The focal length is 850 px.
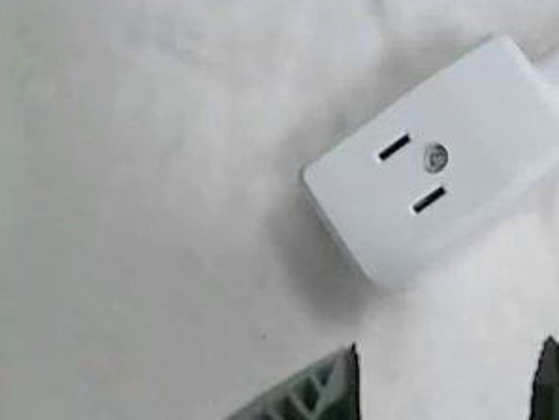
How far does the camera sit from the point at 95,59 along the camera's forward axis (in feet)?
0.568

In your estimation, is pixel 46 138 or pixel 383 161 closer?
pixel 383 161

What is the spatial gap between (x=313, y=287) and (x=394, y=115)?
0.124 feet

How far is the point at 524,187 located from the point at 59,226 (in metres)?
0.091

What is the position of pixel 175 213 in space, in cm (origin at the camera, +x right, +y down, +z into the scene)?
(-2.0, 0.1, 16.8)

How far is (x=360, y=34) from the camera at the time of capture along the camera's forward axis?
0.525ft

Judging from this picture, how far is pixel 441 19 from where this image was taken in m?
0.156

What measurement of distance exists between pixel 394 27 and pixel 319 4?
0.59 inches

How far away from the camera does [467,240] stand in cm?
13.8

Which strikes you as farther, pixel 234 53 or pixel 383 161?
pixel 234 53

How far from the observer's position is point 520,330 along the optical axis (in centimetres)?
15.0

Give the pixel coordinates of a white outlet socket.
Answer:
[447, 159]

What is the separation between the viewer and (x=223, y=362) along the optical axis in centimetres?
16.4

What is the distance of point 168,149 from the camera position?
169mm

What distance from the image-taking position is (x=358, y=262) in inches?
5.54

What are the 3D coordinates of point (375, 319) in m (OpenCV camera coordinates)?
(0.018, 0.020, 0.157)

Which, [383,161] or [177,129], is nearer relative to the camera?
[383,161]

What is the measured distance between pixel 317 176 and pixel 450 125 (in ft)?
0.078
